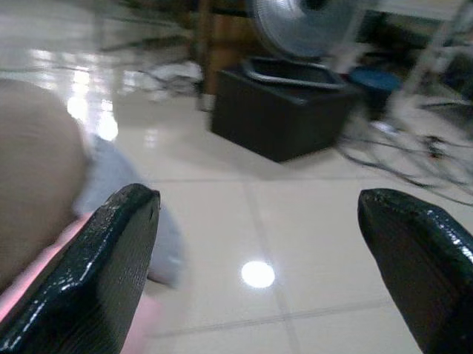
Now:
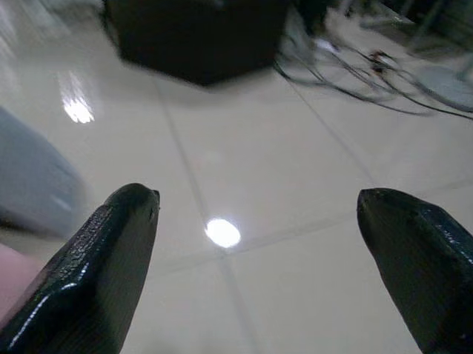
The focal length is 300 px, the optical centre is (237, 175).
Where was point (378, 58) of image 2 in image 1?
[435, 143]
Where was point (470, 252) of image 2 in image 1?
on the gripper
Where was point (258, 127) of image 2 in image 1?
[319, 203]
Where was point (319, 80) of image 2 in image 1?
[376, 162]
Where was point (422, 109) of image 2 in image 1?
[472, 199]
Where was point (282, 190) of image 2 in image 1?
[336, 266]
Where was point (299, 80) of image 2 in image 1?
[357, 160]
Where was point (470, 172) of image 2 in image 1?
out of view
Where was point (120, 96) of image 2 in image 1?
[208, 162]
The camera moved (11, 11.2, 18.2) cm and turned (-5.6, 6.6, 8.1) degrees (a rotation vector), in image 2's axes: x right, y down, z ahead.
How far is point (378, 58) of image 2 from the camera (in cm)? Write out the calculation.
Match in image 1: (435, 143)
Lens distortion: small
With the camera's turn undone = (435, 143) rotated by (5.6, -6.6, -8.1) degrees = (384, 92)
Parallax in y = 92 - 58 = 34 px
Pixels from centre = 92 - 175 = -83 px
Depth = (focal length * move down - pixels from centre * move ahead) / parallax = (300 * 11.2 - (-83) * 18.2) / 34 = (3360 - (-1510.6)) / 34 = 4870.6 / 34 = 143.3 cm
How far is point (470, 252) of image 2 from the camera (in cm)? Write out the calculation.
Match in image 1: it moves with the camera, so can't triangulate
Depth ≈ 6.1 cm
